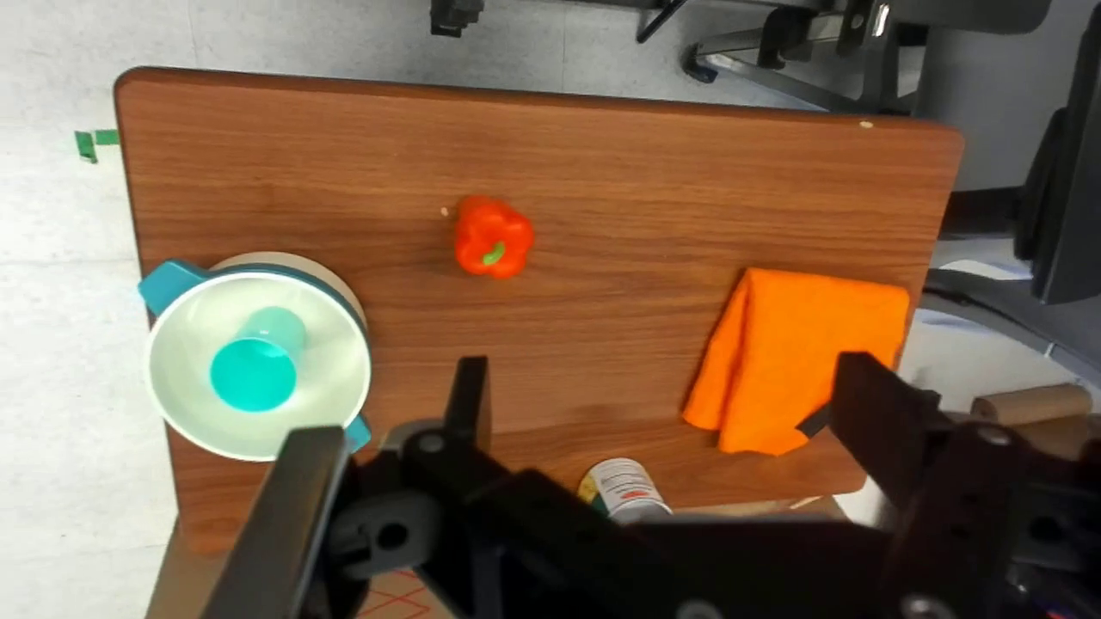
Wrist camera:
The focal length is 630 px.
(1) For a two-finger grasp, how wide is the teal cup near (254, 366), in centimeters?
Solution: 4.5 cm
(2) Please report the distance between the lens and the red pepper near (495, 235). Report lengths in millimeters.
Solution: 376 mm
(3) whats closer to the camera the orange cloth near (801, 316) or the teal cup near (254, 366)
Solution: the teal cup
